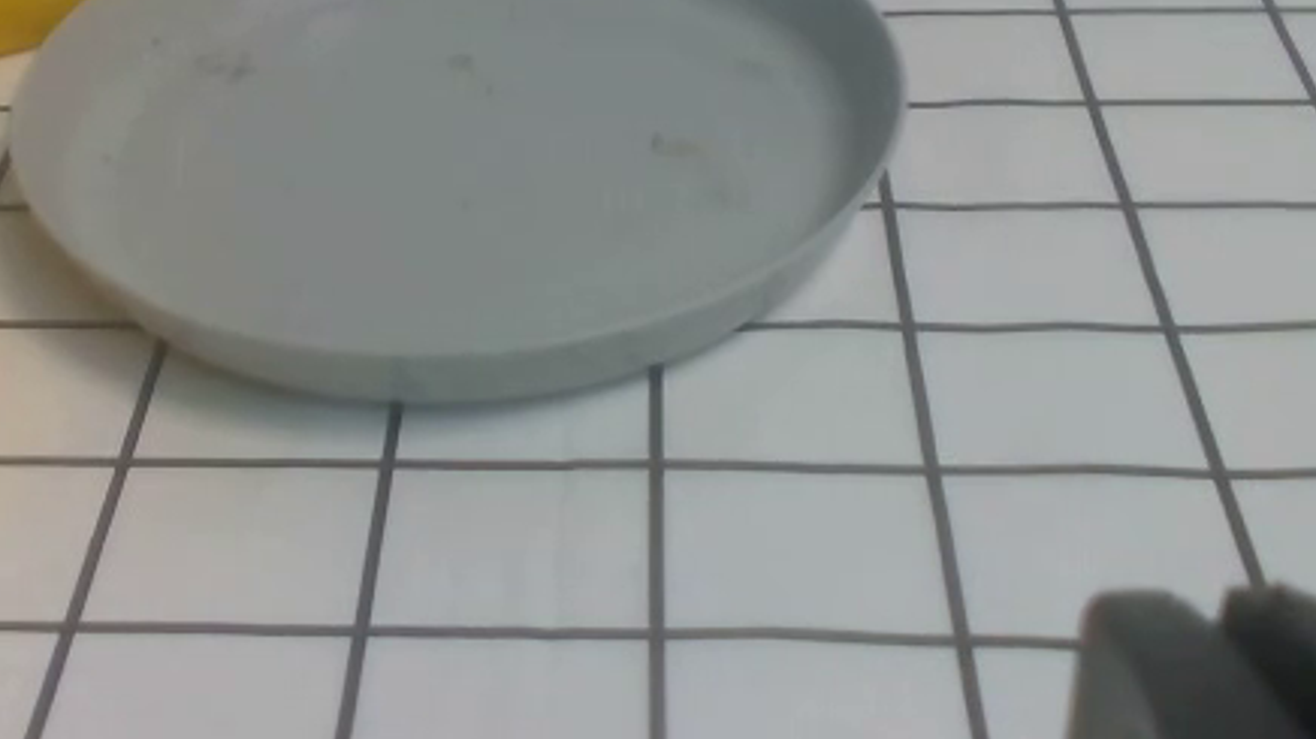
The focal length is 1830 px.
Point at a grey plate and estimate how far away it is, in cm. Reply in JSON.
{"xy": [469, 131], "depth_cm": 41.3}
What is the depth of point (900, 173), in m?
0.40
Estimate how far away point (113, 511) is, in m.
0.33
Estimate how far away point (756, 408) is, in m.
0.34
